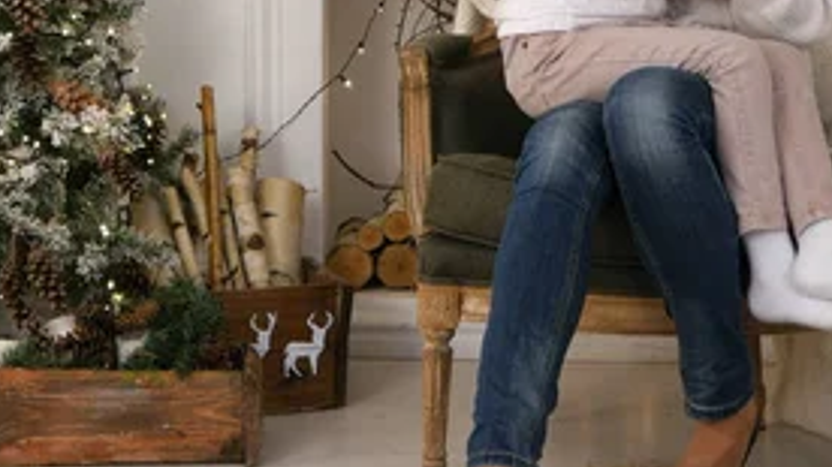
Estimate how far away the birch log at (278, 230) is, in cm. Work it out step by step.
Edges: (280, 176), (280, 283)
Actual size ≈ 19.1 cm
Size in the image = 283 - 176 = 107 px
Focal length ≈ 1790 px
Depth = focal length · actual size / size in the image = 1790 · 19.1 / 107 = 319.5 cm
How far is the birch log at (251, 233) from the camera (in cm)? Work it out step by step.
Edges: (237, 164), (258, 287)
Actual size ≈ 21.9 cm
Size in the image = √((258 - 237)² + (287 - 164)²) = 125 px
Depth = focal length · actual size / size in the image = 1790 · 21.9 / 125 = 313.6 cm
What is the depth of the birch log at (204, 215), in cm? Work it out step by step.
Edges: (198, 161), (211, 287)
Actual size ≈ 22.1 cm
Size in the image = √((211 - 198)² + (287 - 161)²) = 127 px
Depth = focal length · actual size / size in the image = 1790 · 22.1 / 127 = 311.5 cm
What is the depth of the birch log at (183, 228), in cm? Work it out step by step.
Edges: (165, 186), (198, 281)
Actual size ≈ 17.5 cm
Size in the image = √((198 - 165)² + (281 - 186)²) = 101 px
Depth = focal length · actual size / size in the image = 1790 · 17.5 / 101 = 310.1 cm
